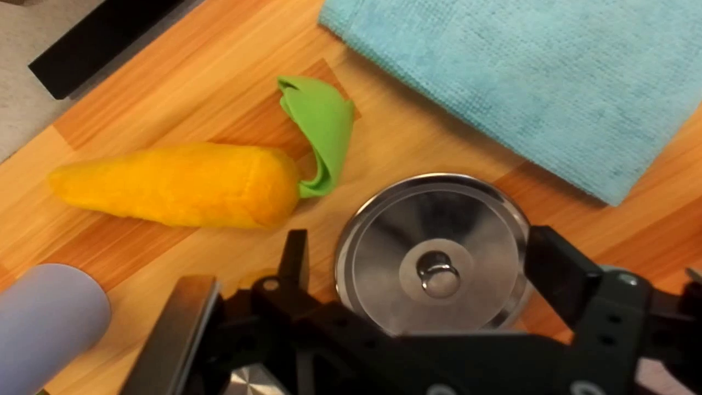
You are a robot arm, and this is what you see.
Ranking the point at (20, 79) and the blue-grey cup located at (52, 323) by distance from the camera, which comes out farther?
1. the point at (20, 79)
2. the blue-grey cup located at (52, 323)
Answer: 1
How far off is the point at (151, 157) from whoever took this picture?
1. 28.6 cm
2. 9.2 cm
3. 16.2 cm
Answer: 3
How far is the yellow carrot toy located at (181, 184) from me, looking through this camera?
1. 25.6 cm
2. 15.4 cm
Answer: 2
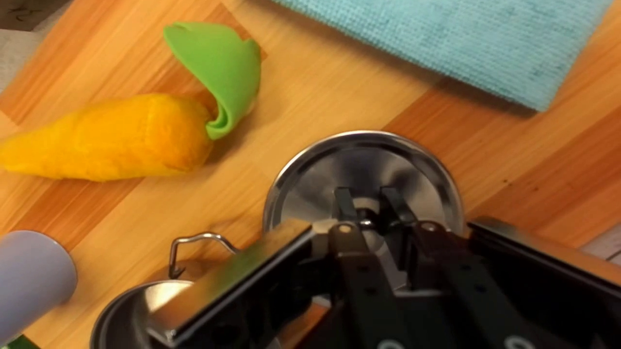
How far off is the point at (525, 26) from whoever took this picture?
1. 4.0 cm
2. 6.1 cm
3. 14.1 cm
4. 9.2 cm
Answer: 3
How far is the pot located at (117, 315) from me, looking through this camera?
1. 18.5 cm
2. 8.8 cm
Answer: 1
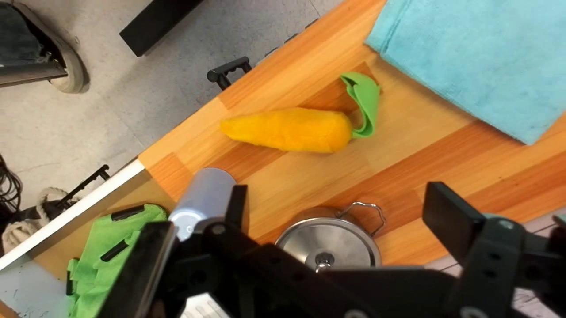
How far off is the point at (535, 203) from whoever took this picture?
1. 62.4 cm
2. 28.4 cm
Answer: 2
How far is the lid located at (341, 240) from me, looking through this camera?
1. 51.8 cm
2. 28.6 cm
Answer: 2
